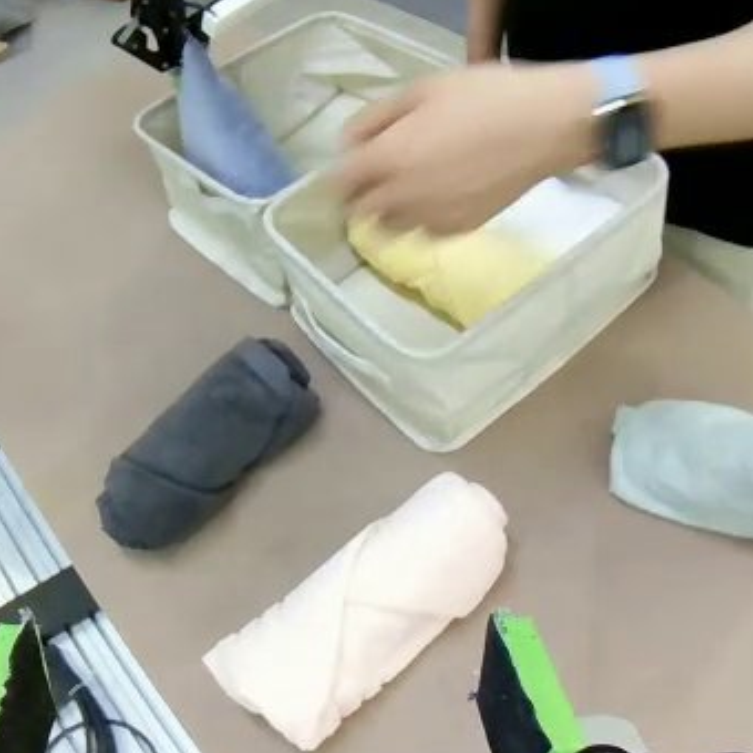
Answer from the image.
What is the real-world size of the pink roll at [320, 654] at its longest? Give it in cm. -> 22.0 centimeters
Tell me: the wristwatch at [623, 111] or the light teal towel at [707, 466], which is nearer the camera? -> the wristwatch
